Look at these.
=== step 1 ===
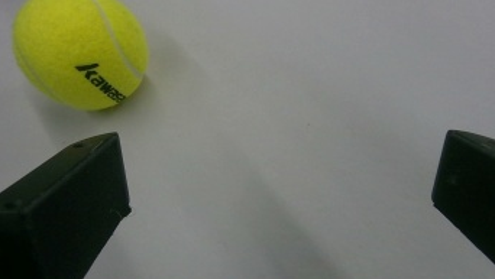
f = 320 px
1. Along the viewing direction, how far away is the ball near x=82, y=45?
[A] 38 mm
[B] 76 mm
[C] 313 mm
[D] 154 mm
D
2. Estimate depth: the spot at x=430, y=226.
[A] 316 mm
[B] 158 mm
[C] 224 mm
B
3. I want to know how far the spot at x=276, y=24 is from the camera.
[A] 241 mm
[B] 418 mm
A
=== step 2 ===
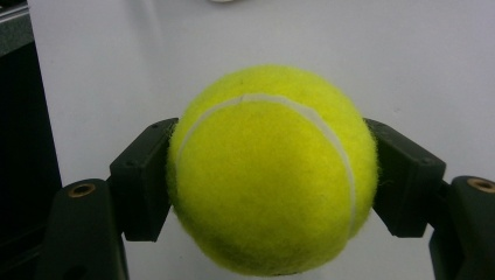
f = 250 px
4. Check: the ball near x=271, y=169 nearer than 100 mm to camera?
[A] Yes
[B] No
A
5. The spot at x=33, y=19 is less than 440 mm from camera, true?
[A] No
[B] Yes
B
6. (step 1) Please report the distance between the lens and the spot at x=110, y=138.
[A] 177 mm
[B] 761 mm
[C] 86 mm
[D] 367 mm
C
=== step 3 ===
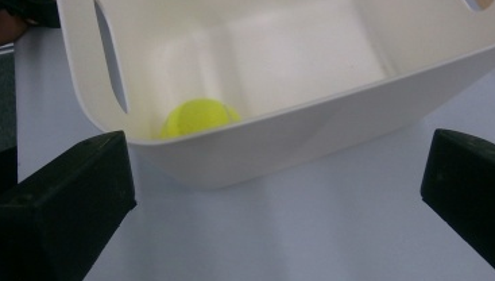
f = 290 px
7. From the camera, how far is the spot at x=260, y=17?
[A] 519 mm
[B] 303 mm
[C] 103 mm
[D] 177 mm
B
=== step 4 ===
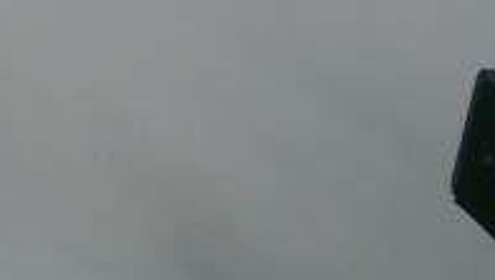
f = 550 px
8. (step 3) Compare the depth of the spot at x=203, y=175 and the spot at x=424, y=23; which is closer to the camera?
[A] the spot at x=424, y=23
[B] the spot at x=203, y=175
B
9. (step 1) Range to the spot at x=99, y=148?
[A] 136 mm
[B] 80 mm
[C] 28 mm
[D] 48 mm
B
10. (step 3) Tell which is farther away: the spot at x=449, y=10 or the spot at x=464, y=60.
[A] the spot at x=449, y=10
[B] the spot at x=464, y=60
A
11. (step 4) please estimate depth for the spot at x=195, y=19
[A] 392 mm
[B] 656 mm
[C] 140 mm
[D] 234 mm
D
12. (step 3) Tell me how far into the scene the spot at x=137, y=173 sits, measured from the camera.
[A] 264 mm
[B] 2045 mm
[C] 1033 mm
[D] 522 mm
A
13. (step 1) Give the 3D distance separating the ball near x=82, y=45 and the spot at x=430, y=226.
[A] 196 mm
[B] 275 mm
A
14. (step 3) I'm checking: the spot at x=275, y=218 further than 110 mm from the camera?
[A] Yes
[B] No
A
